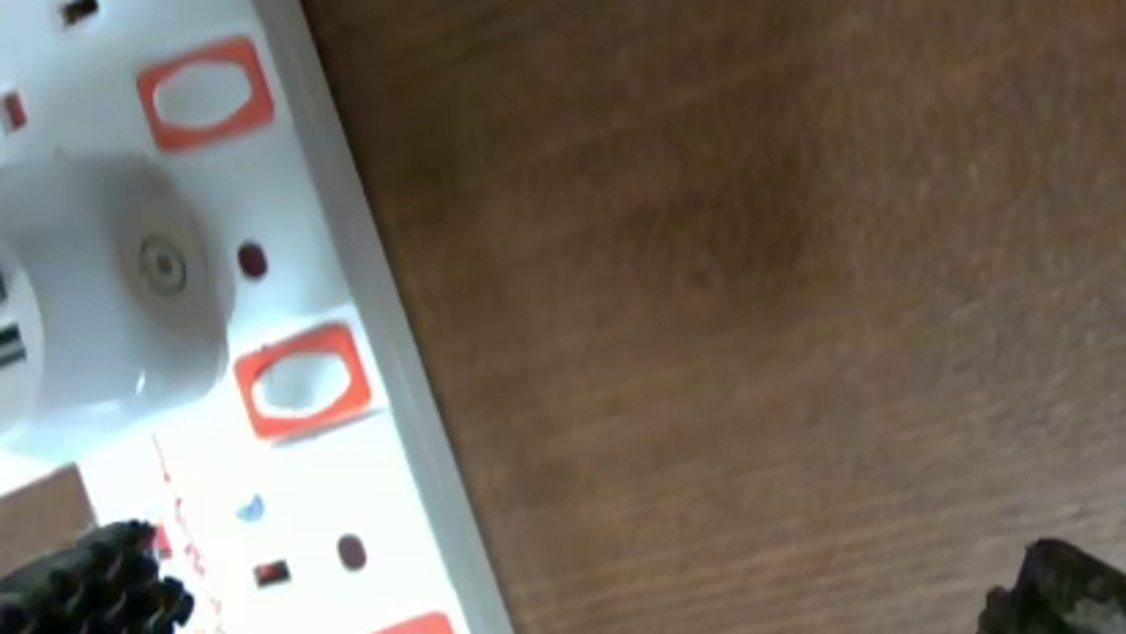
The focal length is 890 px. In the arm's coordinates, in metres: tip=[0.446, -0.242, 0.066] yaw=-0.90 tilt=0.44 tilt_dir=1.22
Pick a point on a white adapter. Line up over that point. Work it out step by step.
White adapter: pixel (12, 323)
Spot straight below the gripper: (687, 419)
Gap right in the image ≈ -0.089 m
Gap up in the image ≈ 0.022 m
Image right, in the arm's axes = (cos(yaw), sin(yaw)) = (cos(-0.90), sin(-0.90)) = (0.622, -0.783)
Image up, in the arm's axes = (-sin(yaw), cos(yaw)) = (0.783, 0.622)
Move = gap right × image right + gap up × image up = -0.089 × (0.622, -0.783) + 0.022 × (0.783, 0.622) = (-0.038, 0.083) m
New position = tip + move = (0.446, -0.242) + (-0.038, 0.083) = (0.408, -0.159) m
Distance to move = √((-0.038)² + 0.083²) = 0.091 m
Already lined up (within 0.02 m)? 0.091 ≥ 0.02, so no
